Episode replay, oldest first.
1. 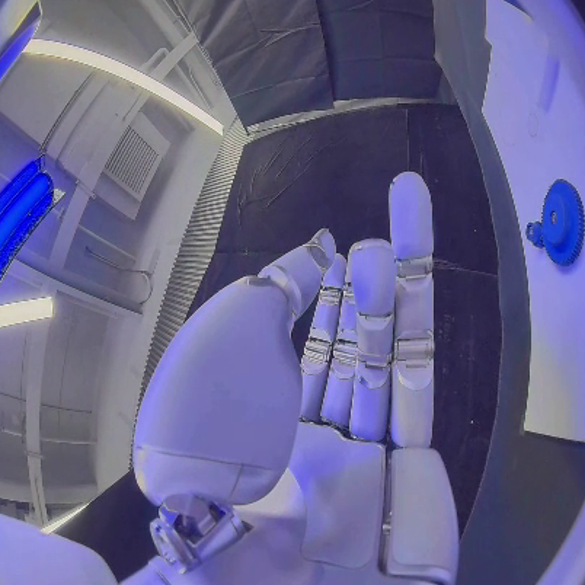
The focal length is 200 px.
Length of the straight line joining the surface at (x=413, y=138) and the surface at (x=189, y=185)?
The surface at (x=413, y=138) and the surface at (x=189, y=185) are 184.0 cm apart.
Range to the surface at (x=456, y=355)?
The surface at (x=456, y=355) lies at roughly 55.5 cm from the camera.
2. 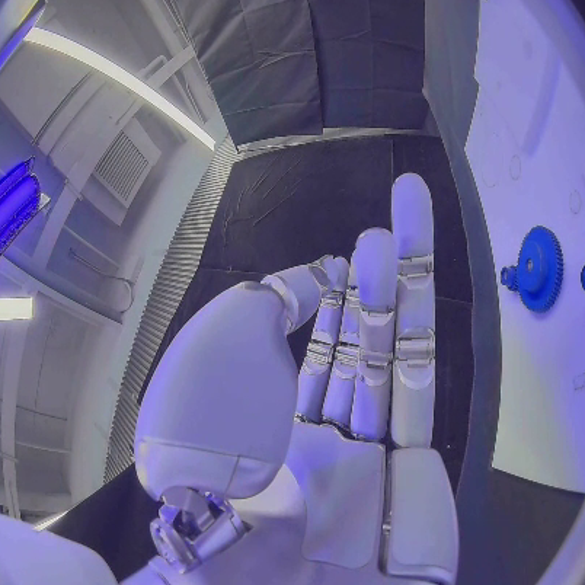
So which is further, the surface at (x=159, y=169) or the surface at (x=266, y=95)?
In this photo, of the surface at (x=159, y=169) and the surface at (x=266, y=95), the more distant one is the surface at (x=159, y=169).
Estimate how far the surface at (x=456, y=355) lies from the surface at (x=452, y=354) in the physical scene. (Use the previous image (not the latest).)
Between the surface at (x=452, y=354) and the surface at (x=456, y=355), the distance is 1.7 cm.
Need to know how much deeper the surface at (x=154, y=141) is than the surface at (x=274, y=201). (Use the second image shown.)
Subtracting the depth of the surface at (x=274, y=201) from that of the surface at (x=154, y=141) gives 61.4 cm.
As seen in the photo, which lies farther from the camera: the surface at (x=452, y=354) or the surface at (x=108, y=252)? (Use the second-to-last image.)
From the camera's viewpoint, the farther of the surface at (x=452, y=354) and the surface at (x=108, y=252) is the surface at (x=108, y=252).
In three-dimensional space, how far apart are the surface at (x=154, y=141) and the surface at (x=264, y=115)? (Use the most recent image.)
The surface at (x=154, y=141) and the surface at (x=264, y=115) are 155.0 cm apart.
